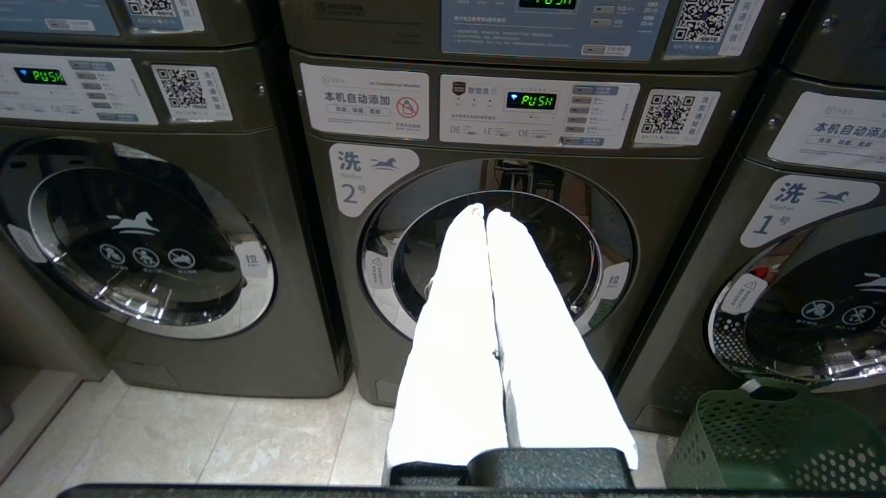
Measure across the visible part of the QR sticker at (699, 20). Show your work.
True size ~ 6.6 cm
Edge pixels: (677, 20), (728, 21)
Apparent size = sqrt((728 - 677)**2 + (21 - 20)**2) = 51 px
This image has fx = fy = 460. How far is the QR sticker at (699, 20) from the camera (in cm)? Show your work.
Distance from the camera = focal length * true size / apparent size = 460 * 6.6 / 51 = 59.5 cm
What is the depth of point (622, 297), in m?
0.94
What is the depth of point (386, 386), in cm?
122.1
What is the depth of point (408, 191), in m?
0.79
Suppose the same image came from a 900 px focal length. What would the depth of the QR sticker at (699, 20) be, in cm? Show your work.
Distance from the camera = focal length * true size / apparent size = 900 * 6.6 / 51 = 116.5 cm
